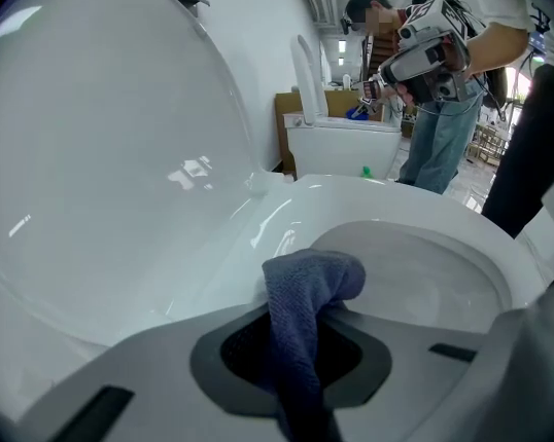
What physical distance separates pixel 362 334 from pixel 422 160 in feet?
4.049

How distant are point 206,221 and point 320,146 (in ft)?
2.726

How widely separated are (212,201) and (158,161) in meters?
0.080

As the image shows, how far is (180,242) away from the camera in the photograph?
152mm

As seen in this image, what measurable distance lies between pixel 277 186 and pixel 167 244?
0.545 ft

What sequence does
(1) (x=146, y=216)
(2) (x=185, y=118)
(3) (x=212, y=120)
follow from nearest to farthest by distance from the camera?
1. (1) (x=146, y=216)
2. (2) (x=185, y=118)
3. (3) (x=212, y=120)

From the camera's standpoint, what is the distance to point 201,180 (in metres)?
0.178

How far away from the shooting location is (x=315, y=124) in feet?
2.460

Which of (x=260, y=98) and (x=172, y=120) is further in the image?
(x=260, y=98)

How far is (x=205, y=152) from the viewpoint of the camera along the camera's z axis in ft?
0.591

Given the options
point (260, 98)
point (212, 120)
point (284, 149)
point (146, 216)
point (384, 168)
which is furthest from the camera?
point (284, 149)

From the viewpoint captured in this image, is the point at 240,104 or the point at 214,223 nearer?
the point at 214,223

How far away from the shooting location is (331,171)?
88.6cm

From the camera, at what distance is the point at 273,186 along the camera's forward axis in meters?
0.240

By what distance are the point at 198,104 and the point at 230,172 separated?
0.102 meters

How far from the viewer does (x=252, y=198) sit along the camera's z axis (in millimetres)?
244

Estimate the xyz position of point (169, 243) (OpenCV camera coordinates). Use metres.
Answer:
(-0.109, 0.022, 0.141)

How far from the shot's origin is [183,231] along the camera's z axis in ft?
0.514

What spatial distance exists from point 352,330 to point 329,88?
59.68 inches

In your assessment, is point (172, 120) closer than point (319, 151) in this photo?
Yes

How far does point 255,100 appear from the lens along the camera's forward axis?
2.703 ft

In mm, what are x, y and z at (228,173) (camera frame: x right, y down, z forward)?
(-70, -69, 214)

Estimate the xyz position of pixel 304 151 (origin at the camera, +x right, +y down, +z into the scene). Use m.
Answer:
(0.158, -0.415, 0.875)
